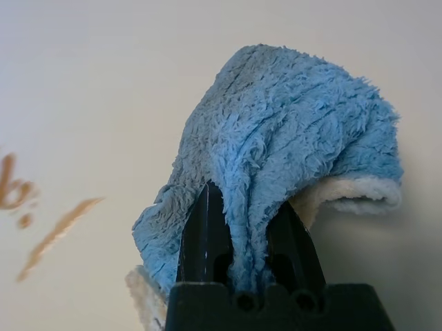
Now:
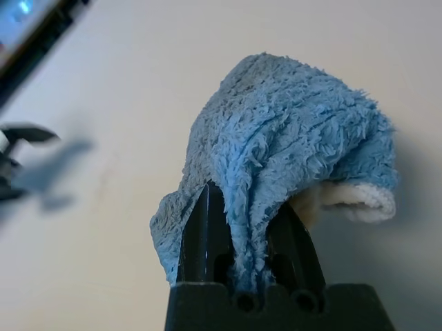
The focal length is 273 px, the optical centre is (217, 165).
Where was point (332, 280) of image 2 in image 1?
hidden
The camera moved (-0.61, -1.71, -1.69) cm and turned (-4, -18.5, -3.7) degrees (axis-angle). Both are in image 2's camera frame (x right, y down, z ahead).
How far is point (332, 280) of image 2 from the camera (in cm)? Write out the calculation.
In image 1: hidden, so can't triangulate
Depth by eye ≈ 15.9 cm
